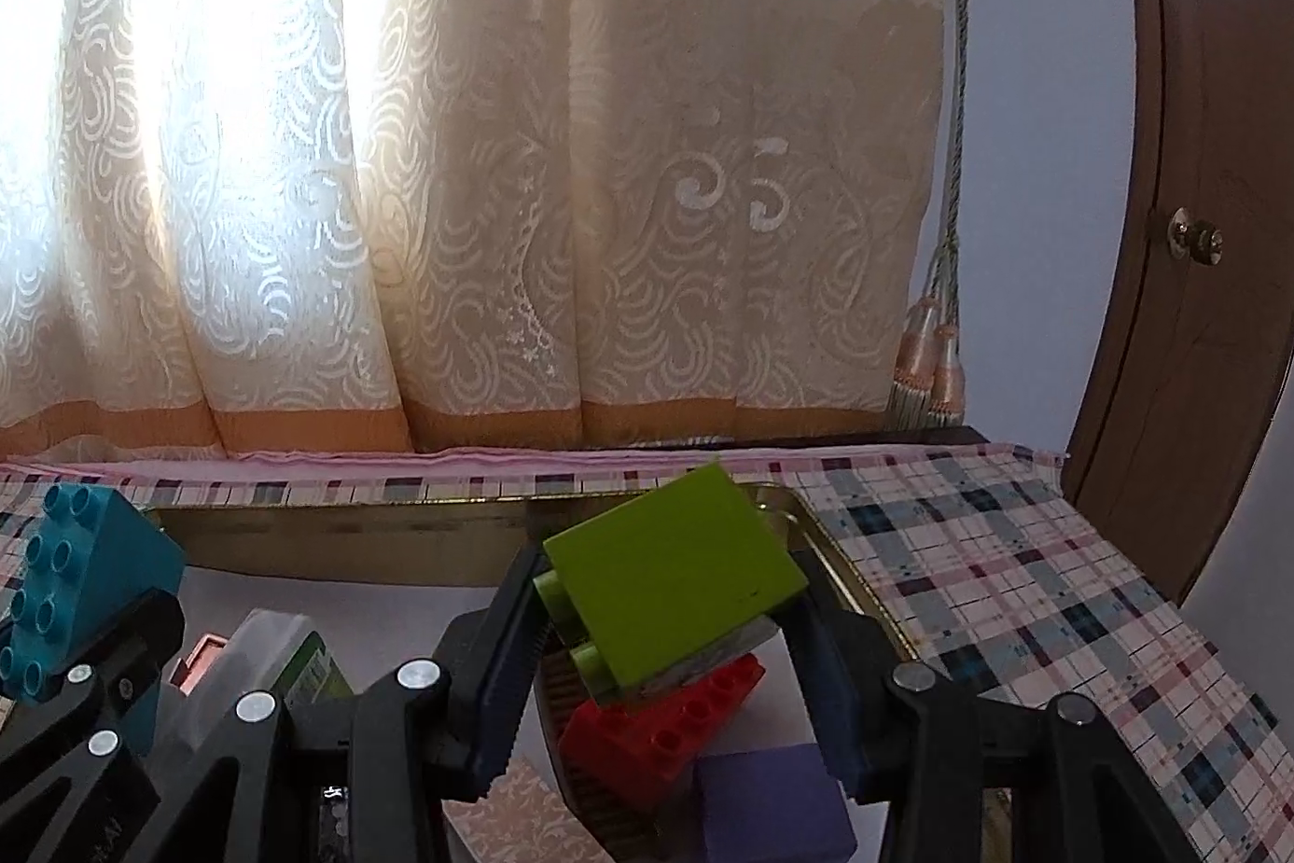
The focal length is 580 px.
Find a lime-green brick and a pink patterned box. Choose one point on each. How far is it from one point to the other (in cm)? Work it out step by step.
Lime-green brick: pixel (673, 580), depth ≈ 9.6 cm
Pink patterned box: pixel (545, 859), depth ≈ 9.3 cm
Gap across the image ≈ 7.0 cm
Depth gap = 9.6 − 9.3 = 0.3 cm
Straight-line distance = √(gap across the image² + depth gap²) = √(7.0² + 0.3²) = 7.0 cm
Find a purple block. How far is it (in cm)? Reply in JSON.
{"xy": [772, 814], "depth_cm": 12.2}
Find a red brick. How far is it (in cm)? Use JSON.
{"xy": [656, 725], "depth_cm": 13.4}
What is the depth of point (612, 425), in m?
0.34
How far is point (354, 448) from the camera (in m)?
0.31
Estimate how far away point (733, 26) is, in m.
0.23
